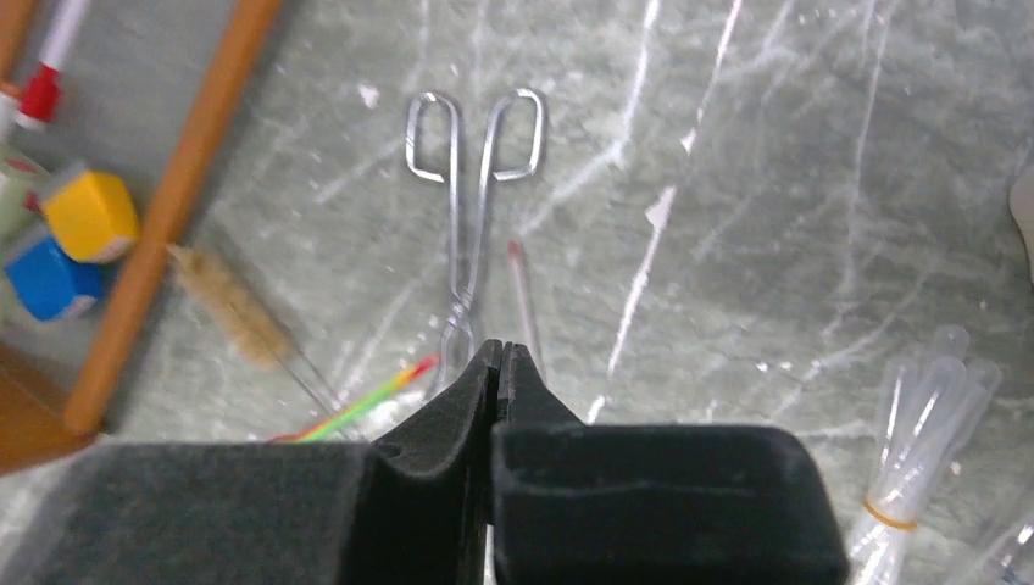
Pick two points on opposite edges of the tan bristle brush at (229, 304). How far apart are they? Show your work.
Actual span: about 12.0 cm
Endpoints: (179, 246), (313, 399)
Span in pixels = sqrt((313 - 179)^2 + (399 - 246)^2) = 203 px
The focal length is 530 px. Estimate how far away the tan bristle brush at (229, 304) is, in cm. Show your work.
Depth = focal length * actual span / span in pixels = 530 * 12.0 / 203 = 31.3 cm
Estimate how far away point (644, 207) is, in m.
0.270
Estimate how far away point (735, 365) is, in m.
0.261
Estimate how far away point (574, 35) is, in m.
0.276
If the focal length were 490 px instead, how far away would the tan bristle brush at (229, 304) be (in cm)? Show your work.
Depth = focal length * actual span / span in pixels = 490 * 12.0 / 203 = 29.0 cm
